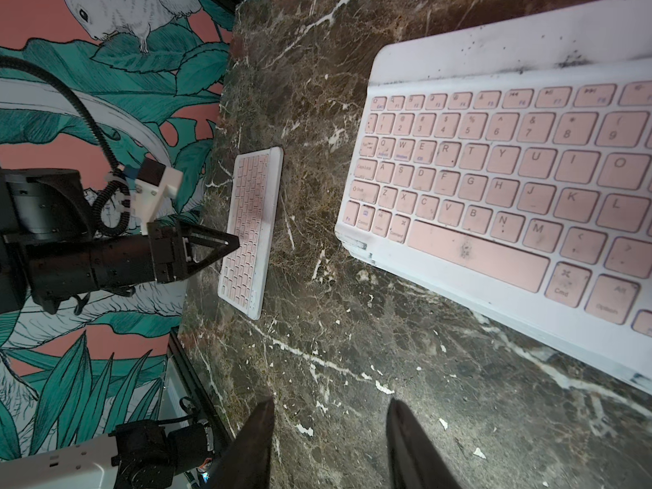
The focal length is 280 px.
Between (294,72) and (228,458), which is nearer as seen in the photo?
(228,458)

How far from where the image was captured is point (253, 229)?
17.63 inches

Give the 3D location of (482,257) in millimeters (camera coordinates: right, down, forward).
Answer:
(93, 8, 168)

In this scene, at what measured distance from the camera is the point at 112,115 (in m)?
0.539

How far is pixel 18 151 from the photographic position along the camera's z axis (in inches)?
18.59

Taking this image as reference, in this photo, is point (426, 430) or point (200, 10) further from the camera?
point (200, 10)

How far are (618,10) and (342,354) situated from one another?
29.2 centimetres

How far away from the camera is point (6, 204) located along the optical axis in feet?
0.828

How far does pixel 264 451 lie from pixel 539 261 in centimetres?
15.4

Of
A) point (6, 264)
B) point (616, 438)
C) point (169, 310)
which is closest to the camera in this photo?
point (616, 438)

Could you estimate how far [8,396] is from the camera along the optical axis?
0.537 meters

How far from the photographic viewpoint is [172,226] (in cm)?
32.8

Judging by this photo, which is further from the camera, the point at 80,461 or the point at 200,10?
the point at 200,10

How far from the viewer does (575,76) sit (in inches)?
5.59

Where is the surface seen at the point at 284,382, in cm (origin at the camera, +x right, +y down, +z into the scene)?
(-5.5, 16.9, 36.4)

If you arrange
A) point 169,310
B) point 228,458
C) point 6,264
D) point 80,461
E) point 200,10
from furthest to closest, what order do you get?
1. point 169,310
2. point 200,10
3. point 80,461
4. point 6,264
5. point 228,458

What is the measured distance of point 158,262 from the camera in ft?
1.032

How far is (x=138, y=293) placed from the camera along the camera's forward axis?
639 millimetres

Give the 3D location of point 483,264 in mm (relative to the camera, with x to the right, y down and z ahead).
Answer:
(94, 11, 168)

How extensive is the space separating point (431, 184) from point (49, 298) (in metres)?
0.377

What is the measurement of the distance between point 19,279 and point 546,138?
0.436 meters

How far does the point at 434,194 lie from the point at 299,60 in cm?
32.0

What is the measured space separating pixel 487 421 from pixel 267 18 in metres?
0.594
